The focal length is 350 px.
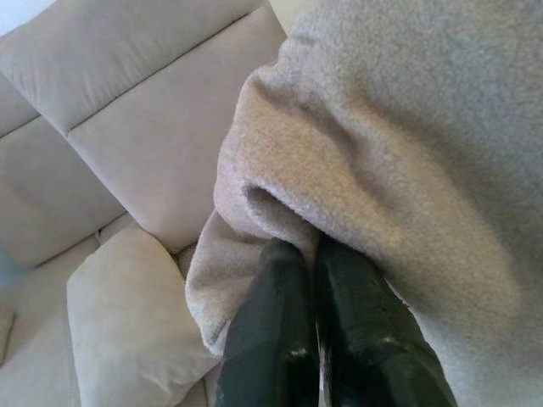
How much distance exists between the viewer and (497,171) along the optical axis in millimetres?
77

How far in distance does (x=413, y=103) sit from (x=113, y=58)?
844 millimetres

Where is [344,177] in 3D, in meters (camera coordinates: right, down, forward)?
(0.015, -0.006, 0.075)

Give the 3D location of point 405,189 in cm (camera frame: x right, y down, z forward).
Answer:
(2.8, -0.3, 7.4)

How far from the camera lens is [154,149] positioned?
855 mm

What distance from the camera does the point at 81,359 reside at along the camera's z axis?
2.292 feet

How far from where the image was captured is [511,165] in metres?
0.075

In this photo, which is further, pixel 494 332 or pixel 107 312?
pixel 107 312

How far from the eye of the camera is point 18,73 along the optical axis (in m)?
0.742

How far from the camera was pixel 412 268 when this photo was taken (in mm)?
73

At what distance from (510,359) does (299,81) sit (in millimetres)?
89

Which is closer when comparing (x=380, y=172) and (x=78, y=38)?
(x=380, y=172)

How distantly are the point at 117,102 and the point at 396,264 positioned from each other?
87.2 cm

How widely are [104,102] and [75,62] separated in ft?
0.320

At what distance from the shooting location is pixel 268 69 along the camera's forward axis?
0.090 meters

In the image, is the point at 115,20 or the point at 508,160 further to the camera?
the point at 115,20

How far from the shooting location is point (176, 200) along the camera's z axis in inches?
35.62

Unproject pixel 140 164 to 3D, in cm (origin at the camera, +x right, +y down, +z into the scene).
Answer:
(-33.3, -9.7, 86.1)

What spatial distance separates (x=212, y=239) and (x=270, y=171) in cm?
5.8

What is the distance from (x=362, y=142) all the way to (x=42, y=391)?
1087mm

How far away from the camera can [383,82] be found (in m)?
0.075
